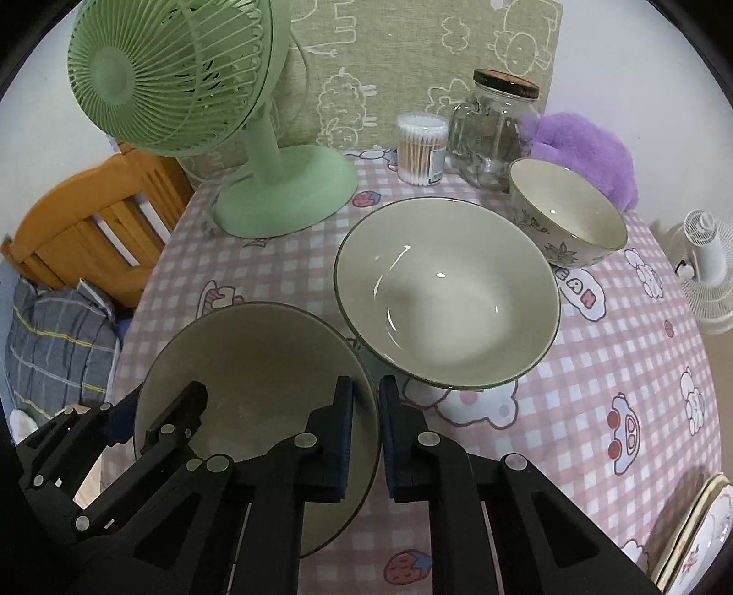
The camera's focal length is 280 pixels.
**how far between point (550, 216) and the large olive-cream bowl at (248, 357)
(Unit: inches)**
roughly 11.2 inches

**how far between the green fan at (284, 192) and the pink checked tablecloth at (596, 366)
(Unit: inches)**
roughly 13.1 inches

**how far between the small floral bowl at (568, 219) and the cotton-swab tub at (422, 151)
(Unit: inches)**
roughly 6.5 inches

**how far between point (572, 499) and point (442, 124)
(Unit: inches)**
roughly 13.5 inches

**how far between point (273, 412) and point (354, 211)
(Unit: inches)**
roughly 7.9 inches

**how far between point (471, 208) and point (473, 123)
(Unit: inches)**
roughly 5.6 inches

